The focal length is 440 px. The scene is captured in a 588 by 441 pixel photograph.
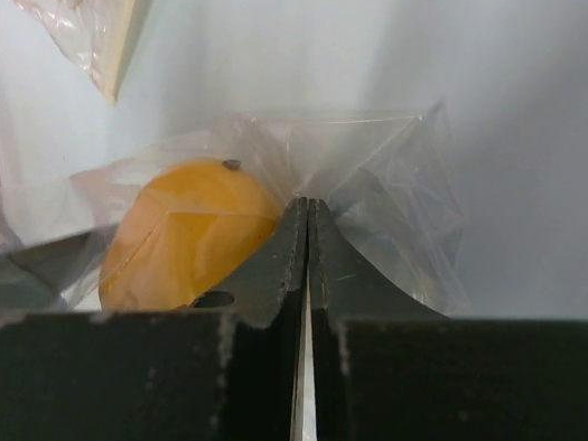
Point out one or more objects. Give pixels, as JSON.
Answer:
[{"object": "fruit", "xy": [184, 235]}]

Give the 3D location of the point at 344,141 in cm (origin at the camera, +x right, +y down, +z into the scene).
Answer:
(1.7, -2.8, 15.3)

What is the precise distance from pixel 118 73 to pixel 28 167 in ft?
0.740

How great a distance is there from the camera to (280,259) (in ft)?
0.323

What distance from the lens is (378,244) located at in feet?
0.500

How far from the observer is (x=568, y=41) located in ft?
0.341

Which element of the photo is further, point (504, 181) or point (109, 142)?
point (109, 142)

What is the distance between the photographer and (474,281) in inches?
5.31

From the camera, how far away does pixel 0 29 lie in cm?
34.4

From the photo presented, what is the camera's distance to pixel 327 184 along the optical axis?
16.1 centimetres

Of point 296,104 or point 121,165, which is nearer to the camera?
point 296,104

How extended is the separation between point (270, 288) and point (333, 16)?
0.345ft

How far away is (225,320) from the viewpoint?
0.035m

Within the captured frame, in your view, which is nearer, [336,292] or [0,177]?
[336,292]

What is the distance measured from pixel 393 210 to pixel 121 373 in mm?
121

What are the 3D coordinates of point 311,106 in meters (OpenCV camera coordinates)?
(0.006, -0.042, 0.161)

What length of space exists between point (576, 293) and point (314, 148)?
0.093 meters

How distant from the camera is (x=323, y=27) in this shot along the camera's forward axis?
0.493ft
